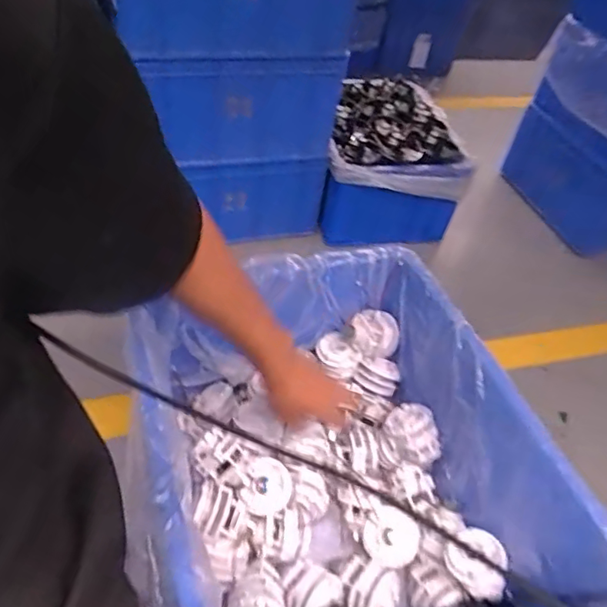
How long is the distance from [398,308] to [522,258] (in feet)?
3.777

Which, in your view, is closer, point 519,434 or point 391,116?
point 519,434

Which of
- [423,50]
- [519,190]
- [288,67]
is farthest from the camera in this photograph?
[423,50]

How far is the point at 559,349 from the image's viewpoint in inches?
58.00

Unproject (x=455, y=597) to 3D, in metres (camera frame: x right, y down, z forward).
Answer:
(0.188, 0.366, 0.687)

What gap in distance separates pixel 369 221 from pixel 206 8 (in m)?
0.676

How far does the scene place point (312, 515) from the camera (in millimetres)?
746

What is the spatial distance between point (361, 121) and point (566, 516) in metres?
1.127

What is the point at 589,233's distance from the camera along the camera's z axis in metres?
1.593

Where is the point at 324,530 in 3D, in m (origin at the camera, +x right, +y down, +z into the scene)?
(0.029, 0.314, 0.761)

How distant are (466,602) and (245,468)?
0.321 m

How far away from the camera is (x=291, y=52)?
1137 mm

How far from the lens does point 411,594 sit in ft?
2.349

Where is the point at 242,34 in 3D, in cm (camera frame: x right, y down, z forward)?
(-12.9, -56.9, 113.7)

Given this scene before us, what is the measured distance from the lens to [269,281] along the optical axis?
28.40 inches

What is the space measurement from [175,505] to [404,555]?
352 millimetres

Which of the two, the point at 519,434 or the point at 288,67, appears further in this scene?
the point at 288,67

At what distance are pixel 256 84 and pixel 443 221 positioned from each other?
0.613m

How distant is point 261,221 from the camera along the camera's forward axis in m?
1.620

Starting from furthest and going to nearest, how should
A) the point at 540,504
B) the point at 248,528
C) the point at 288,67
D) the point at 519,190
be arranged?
the point at 519,190 → the point at 288,67 → the point at 248,528 → the point at 540,504

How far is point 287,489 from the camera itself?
73.1cm

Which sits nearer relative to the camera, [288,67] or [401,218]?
[288,67]

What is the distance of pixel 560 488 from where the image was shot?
0.586 m
